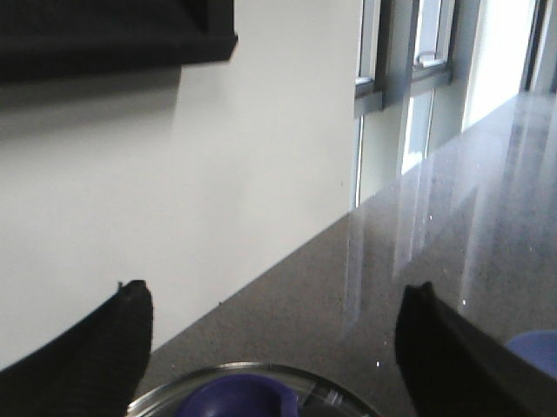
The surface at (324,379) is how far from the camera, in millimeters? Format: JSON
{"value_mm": 266}

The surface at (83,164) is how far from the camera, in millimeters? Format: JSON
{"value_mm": 355}

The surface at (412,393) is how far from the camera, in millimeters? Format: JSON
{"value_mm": 97}

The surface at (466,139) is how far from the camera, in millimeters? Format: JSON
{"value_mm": 1250}

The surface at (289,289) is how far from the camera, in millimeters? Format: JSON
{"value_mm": 573}

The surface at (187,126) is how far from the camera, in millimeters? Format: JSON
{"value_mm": 435}

